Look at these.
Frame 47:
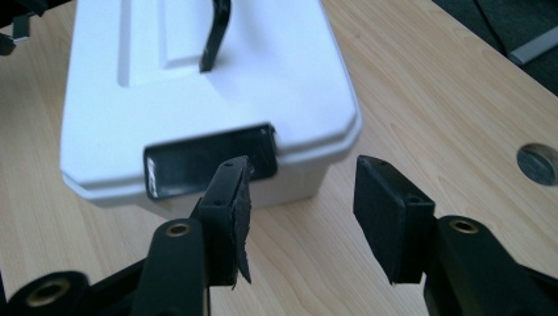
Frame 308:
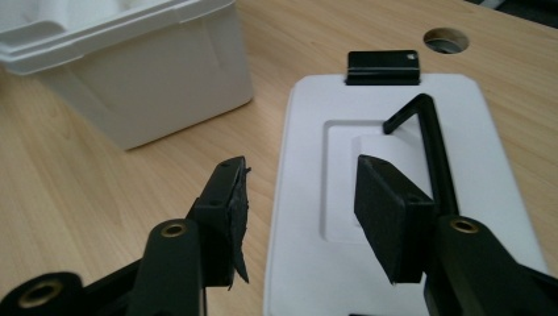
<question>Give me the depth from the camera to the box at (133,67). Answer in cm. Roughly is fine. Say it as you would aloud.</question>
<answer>twenty-two centimetres</answer>
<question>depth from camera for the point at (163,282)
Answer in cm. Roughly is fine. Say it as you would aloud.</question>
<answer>five centimetres</answer>
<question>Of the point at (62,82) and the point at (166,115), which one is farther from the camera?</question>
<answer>the point at (166,115)</answer>
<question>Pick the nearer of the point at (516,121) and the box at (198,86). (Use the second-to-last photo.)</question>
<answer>the box at (198,86)</answer>
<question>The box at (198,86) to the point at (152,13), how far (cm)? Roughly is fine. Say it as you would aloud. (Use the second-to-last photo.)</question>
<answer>eight centimetres</answer>
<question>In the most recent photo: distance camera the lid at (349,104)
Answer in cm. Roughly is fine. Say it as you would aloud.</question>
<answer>twenty-seven centimetres</answer>
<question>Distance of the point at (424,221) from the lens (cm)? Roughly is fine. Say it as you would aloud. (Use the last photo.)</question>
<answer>seven centimetres</answer>
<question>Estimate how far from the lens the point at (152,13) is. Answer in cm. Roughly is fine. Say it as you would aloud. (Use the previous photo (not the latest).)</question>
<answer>twenty-one centimetres</answer>
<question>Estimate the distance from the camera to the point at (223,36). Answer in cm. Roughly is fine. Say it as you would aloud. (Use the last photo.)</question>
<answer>twenty-four centimetres</answer>
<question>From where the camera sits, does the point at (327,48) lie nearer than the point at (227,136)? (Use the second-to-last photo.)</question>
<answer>no</answer>
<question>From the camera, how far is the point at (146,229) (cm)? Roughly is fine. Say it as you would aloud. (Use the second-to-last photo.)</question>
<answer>twenty-eight centimetres</answer>
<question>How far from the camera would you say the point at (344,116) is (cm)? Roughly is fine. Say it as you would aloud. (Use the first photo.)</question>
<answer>seventeen centimetres</answer>
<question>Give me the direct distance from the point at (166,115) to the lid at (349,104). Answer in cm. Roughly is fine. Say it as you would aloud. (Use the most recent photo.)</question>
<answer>eighteen centimetres</answer>
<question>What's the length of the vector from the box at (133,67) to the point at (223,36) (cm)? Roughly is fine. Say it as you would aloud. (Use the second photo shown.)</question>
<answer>eight centimetres</answer>
